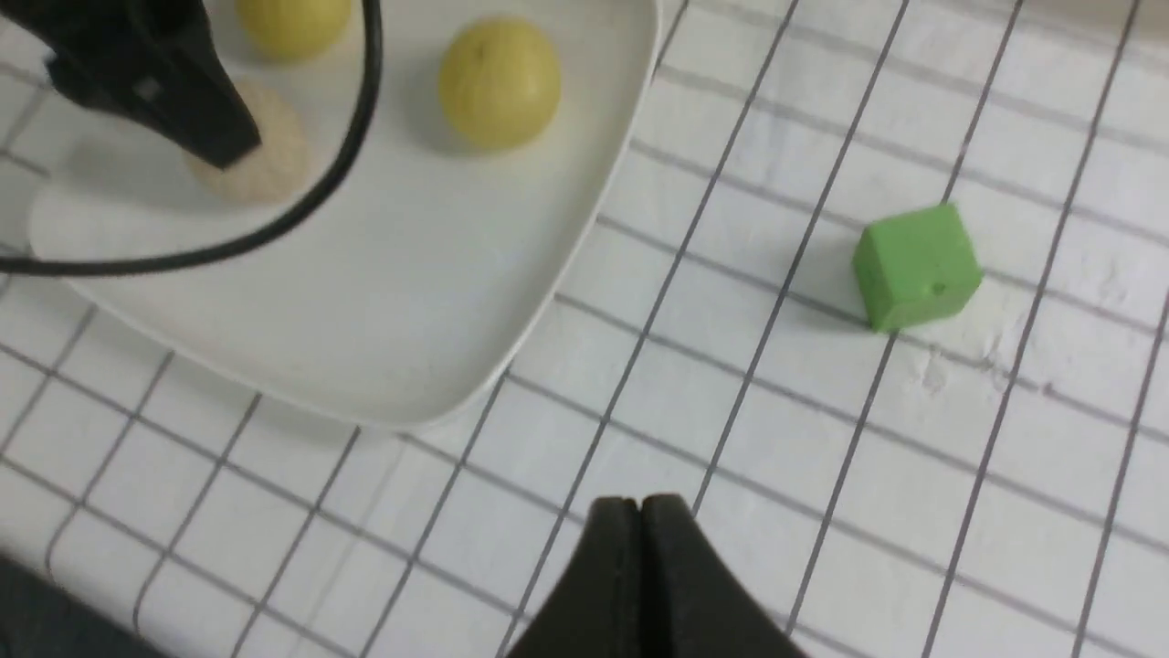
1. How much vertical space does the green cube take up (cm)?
3.8
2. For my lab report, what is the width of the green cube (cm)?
4.7
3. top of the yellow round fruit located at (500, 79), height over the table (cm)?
5.7
